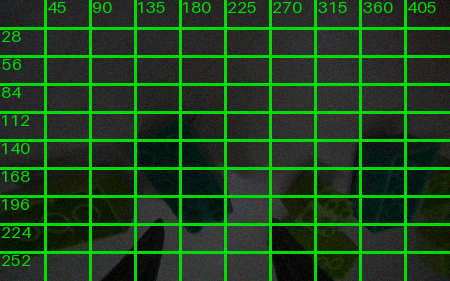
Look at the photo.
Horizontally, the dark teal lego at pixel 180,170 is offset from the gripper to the left.
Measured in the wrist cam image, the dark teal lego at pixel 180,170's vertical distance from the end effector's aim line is 35 millimeters up.
